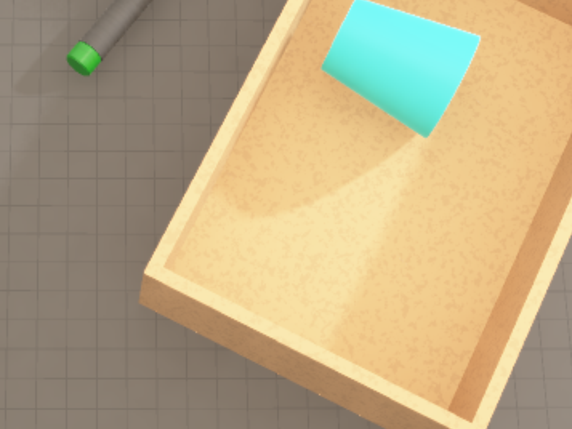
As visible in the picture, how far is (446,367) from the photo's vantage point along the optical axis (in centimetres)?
74.1

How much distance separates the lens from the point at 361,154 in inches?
30.42

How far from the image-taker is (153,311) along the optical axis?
0.727 meters

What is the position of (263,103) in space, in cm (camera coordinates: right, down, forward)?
(-1.4, -7.0, 77.3)

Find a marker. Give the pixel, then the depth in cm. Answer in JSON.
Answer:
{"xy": [128, 4], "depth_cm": 76.2}

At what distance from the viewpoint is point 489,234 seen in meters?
0.770

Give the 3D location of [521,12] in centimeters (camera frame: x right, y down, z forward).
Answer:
(15.0, -13.1, 81.8)

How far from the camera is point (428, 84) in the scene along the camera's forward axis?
0.726 meters

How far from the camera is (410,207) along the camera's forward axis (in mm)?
768

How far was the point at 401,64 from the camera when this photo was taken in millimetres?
728

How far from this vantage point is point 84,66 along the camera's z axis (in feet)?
2.452
